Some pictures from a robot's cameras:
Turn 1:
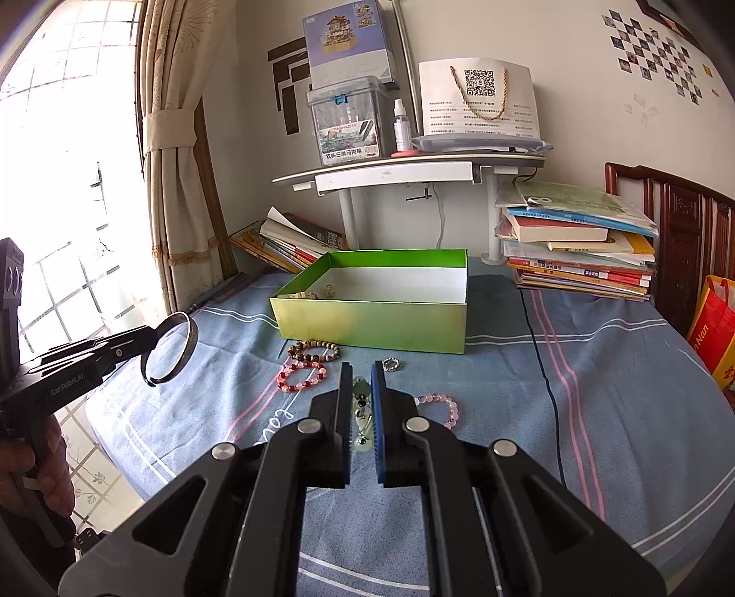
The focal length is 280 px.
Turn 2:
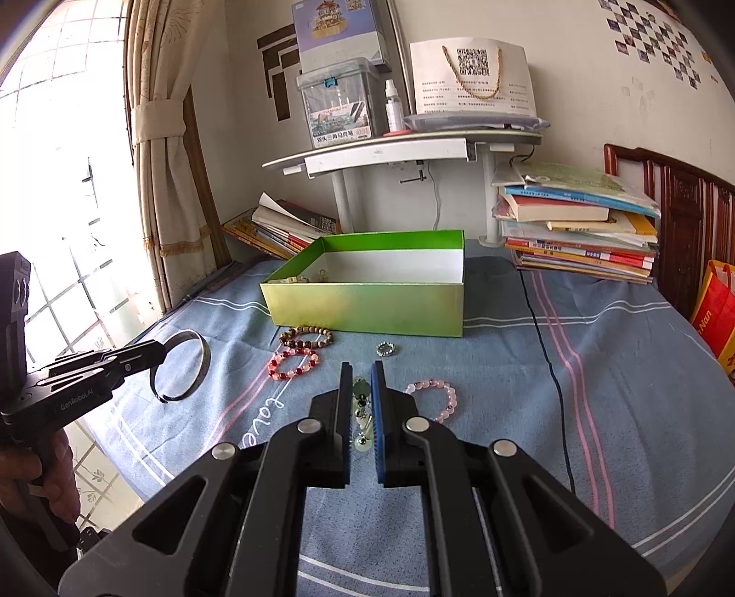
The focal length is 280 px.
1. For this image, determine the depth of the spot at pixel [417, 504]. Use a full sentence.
The distance from the camera to the spot at pixel [417, 504] is 16.6 centimeters.
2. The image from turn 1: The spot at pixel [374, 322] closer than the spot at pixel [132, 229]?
yes
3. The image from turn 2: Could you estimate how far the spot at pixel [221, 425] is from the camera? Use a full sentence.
The distance from the camera to the spot at pixel [221, 425] is 25.5 centimeters.
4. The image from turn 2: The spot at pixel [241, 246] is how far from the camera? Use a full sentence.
Measured from the camera, the spot at pixel [241, 246] is 71.3 centimeters away.
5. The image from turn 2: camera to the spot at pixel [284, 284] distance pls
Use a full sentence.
The spot at pixel [284, 284] is at a depth of 37.4 centimeters.
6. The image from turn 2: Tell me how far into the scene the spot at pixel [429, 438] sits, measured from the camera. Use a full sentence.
The spot at pixel [429, 438] sits 6.5 centimeters from the camera.
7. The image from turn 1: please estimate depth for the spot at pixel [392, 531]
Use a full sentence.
Looking through the camera, the spot at pixel [392, 531] is about 16.1 centimeters away.
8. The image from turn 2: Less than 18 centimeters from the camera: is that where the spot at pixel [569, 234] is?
no
